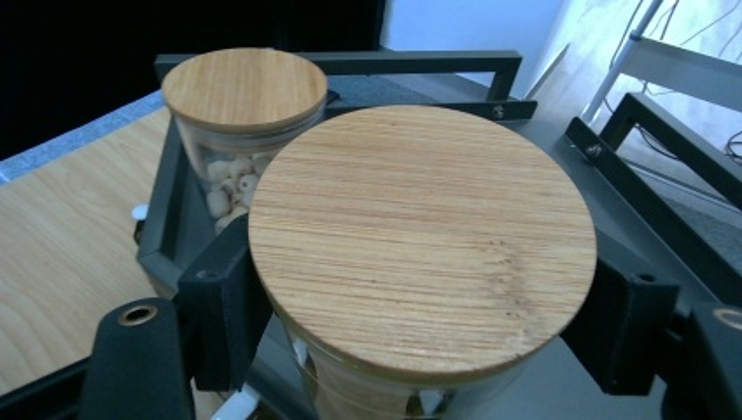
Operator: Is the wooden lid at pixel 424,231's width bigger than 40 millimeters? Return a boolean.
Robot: True
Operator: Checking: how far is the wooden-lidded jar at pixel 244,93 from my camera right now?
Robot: Approx. 15.3 centimeters
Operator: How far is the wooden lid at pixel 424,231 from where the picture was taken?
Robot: Approx. 6.1 centimeters
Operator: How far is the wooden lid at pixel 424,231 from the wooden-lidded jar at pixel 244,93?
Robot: Approx. 12.1 centimeters
